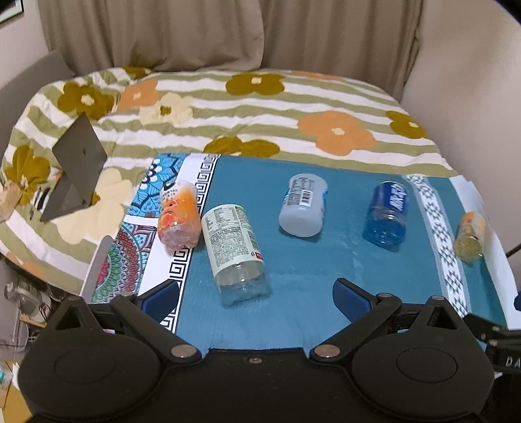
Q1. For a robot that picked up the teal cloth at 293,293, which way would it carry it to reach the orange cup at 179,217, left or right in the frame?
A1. left

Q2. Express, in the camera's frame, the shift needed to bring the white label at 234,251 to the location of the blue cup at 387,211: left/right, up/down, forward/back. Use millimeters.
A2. right by 204 mm, up by 46 mm, forward by 37 mm

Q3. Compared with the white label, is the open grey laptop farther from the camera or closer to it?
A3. farther

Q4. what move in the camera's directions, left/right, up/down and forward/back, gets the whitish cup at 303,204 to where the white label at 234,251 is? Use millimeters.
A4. left by 83 mm, down by 54 mm, back by 40 mm

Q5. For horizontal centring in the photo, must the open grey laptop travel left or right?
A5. right

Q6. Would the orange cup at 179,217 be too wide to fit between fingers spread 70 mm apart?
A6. no

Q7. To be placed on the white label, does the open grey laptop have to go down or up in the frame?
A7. down

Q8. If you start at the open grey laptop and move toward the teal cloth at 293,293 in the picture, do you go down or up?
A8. down

